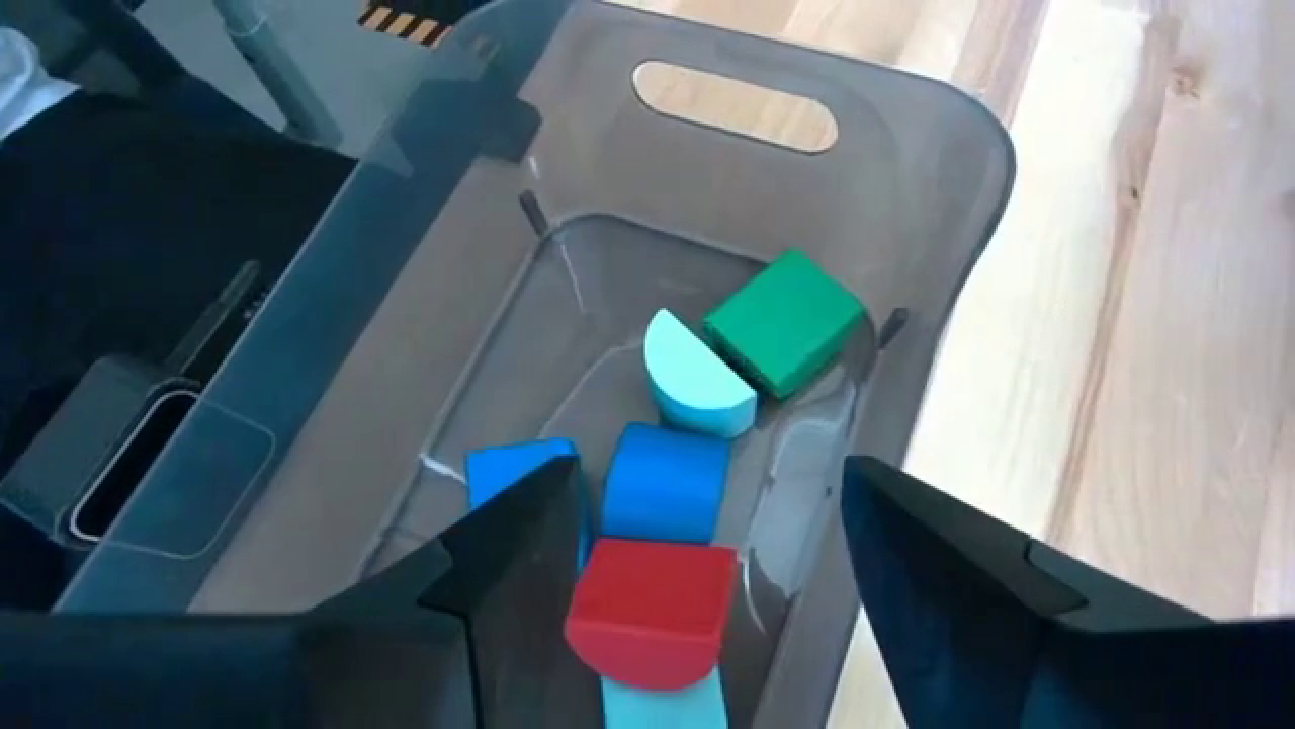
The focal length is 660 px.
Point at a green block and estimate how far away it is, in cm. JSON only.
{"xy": [780, 327], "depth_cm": 18.7}
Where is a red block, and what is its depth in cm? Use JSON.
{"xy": [654, 588], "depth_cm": 15.3}
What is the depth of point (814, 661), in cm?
17.5
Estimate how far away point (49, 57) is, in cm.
59.3
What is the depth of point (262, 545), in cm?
19.8
